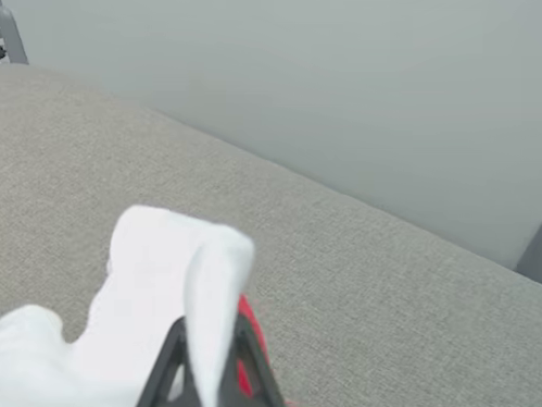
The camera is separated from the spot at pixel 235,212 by 39.0 cm.
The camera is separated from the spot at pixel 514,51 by 54.7 cm.
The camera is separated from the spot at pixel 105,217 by 37.5 cm.
